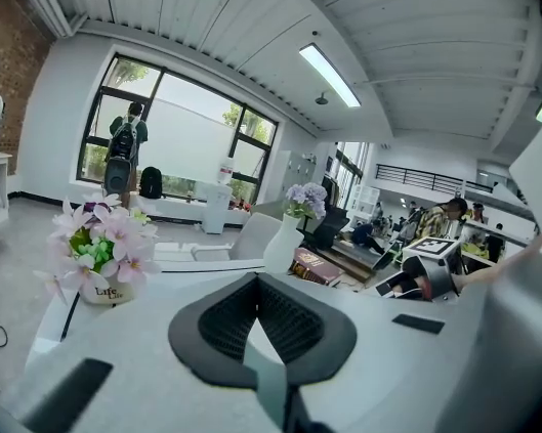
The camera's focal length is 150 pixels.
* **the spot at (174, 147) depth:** 2.23m
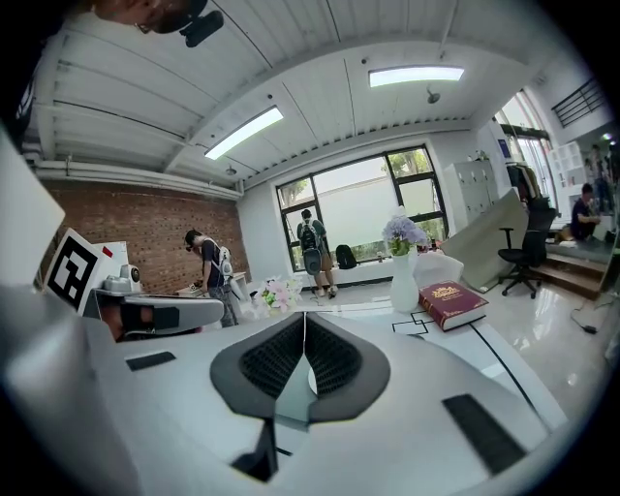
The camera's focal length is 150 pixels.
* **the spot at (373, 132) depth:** 2.30m
